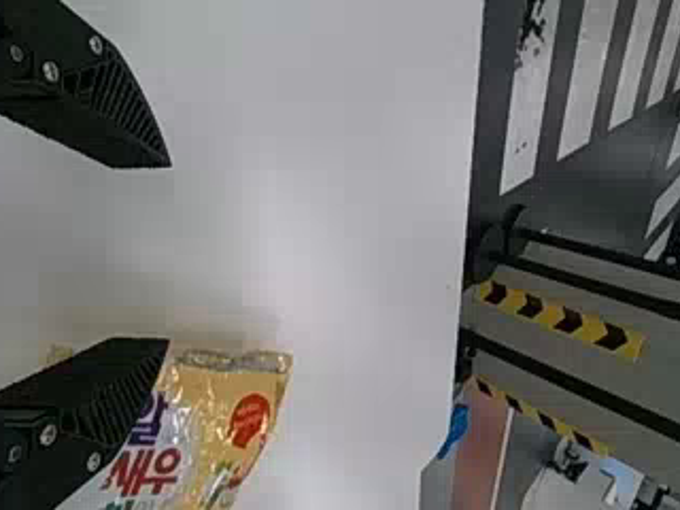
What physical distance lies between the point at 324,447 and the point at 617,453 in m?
2.406

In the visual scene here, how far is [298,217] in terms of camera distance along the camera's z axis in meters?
0.367

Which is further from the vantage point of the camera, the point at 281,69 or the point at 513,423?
the point at 513,423

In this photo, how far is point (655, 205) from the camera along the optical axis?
5.877 metres

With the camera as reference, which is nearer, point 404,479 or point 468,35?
point 468,35

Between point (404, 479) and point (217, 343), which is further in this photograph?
point (404, 479)

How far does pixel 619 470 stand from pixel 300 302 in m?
7.519

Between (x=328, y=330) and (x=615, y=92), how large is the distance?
3.684m

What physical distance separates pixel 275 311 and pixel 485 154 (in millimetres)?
2030

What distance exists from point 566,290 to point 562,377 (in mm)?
1044

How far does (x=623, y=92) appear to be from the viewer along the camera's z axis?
3480 millimetres

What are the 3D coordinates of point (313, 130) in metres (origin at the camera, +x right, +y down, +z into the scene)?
(-0.021, -0.095, 0.350)

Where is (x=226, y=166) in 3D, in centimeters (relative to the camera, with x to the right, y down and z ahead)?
(-7.6, -5.9, 30.4)

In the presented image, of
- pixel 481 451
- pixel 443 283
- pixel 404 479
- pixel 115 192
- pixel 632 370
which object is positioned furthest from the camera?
pixel 481 451

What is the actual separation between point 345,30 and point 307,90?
5.6cm

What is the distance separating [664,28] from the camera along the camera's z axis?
3719 millimetres

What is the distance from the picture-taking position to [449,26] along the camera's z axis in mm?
434

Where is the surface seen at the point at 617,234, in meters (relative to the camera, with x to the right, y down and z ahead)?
(2.812, -0.207, 4.793)

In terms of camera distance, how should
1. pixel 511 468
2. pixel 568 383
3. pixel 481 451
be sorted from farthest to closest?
pixel 511 468
pixel 481 451
pixel 568 383

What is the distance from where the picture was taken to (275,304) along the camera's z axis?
1.242ft

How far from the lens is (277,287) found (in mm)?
373

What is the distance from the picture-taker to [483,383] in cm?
277.4

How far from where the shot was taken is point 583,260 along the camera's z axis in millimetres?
2963
